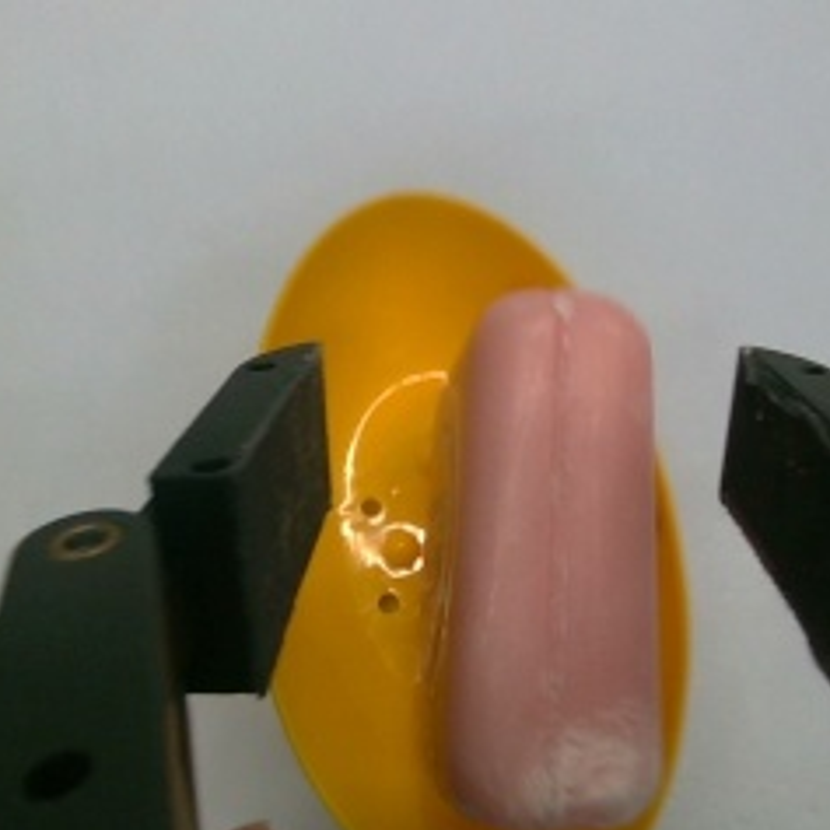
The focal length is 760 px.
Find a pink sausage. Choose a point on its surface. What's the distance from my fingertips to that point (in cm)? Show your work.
Where the fingertips would meet: at (513, 387), depth ≈ 10.8 cm
Pink sausage: at (548, 639), depth ≈ 10.1 cm
Ahead = object depth - fingertip depth = 10.1 - 10.8 = -0.7 cm
Right of the fingertips ≈ 0.4 cm
Down from the fingertips ≈ 3.4 cm
Total distance = √(ahead² + right² + down²) = √((-0.7)² + 0.4² + 3.4²) = 3.5 cm
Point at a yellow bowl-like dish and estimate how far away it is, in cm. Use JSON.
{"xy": [411, 267], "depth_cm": 15.7}
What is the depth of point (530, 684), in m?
0.099
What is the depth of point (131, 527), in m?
0.075
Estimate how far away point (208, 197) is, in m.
0.212
